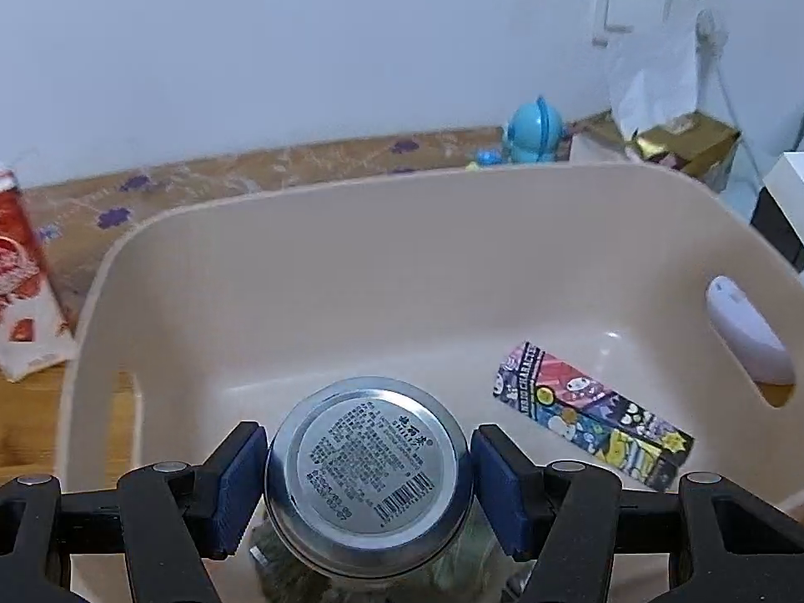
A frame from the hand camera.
Starting from the centre of the picture, which direction leads away from the colourful flat packet seen at column 594, row 425, left or right?
left
In a per-half count of items, which half's total, left or right, does the colourful flat packet seen at column 594, row 425 add to?
right
